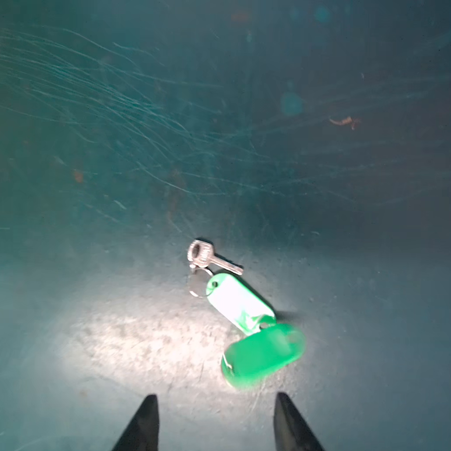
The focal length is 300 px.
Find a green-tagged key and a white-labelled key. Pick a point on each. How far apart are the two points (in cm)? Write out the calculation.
Green-tagged key: pixel (231, 297), depth ≈ 18.7 cm
White-labelled key: pixel (202, 257), depth ≈ 18.8 cm
Gap across the image ≈ 3.0 cm
Depth gap = 18.8 − 18.7 = 0.1 cm
Distance = √(gap across the image² + depth gap²) = √(3.0² + 0.1²) = 3.0 cm
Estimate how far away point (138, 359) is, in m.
0.204
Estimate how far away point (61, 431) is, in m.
0.221
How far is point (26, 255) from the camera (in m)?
0.211
